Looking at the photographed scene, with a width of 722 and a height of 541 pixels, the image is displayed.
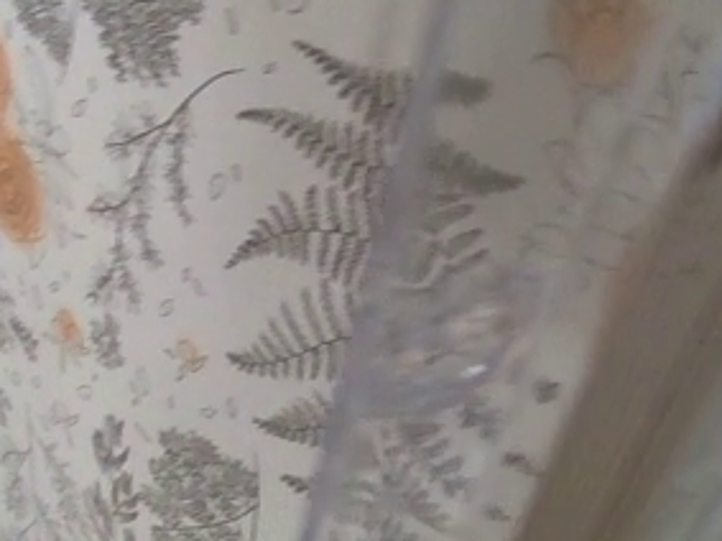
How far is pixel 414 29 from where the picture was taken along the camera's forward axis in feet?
0.66

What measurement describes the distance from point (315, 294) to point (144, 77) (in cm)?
7.5

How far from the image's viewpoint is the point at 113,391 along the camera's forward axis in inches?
12.92

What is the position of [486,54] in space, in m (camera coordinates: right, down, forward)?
(0.023, -0.040, 0.190)

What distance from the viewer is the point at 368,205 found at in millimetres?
224

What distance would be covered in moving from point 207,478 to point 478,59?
17.1 centimetres

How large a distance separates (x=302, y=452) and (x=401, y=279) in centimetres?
7.1

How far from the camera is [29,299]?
348 mm

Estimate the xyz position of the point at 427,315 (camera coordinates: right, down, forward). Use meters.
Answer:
(0.014, 0.010, 0.222)

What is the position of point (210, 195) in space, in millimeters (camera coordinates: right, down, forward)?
(-40, -20, 260)

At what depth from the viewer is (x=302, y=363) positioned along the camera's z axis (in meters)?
0.26

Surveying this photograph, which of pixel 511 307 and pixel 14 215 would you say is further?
pixel 14 215

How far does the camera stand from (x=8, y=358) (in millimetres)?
375

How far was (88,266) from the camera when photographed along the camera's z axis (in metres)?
0.31

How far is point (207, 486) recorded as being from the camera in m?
0.31

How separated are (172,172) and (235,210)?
2.5cm

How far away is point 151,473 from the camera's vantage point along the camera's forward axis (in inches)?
12.95

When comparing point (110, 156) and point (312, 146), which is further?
point (110, 156)

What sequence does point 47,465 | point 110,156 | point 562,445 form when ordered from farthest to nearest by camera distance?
point 47,465 > point 110,156 > point 562,445

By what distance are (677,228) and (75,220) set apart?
264 millimetres

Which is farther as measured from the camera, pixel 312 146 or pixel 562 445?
pixel 312 146

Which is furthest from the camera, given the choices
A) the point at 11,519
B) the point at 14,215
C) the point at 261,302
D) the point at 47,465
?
the point at 11,519

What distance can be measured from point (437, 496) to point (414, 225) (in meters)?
0.07
